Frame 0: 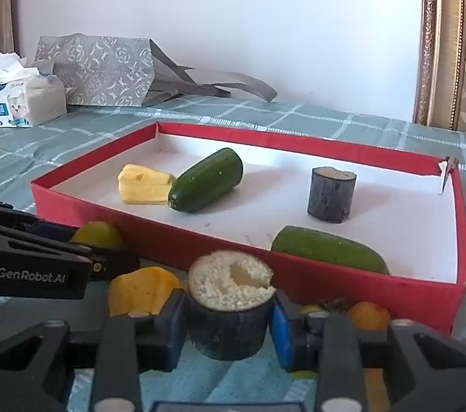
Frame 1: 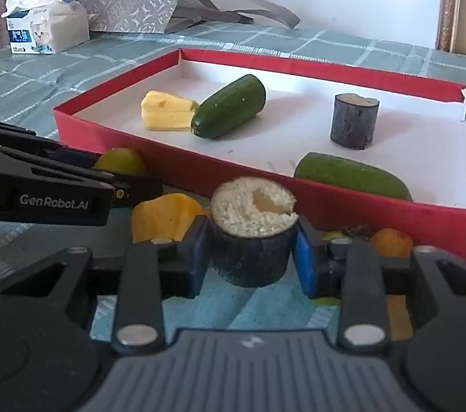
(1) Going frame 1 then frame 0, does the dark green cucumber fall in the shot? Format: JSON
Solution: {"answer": "yes"}
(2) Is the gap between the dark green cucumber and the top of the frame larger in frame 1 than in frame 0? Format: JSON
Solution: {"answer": "no"}
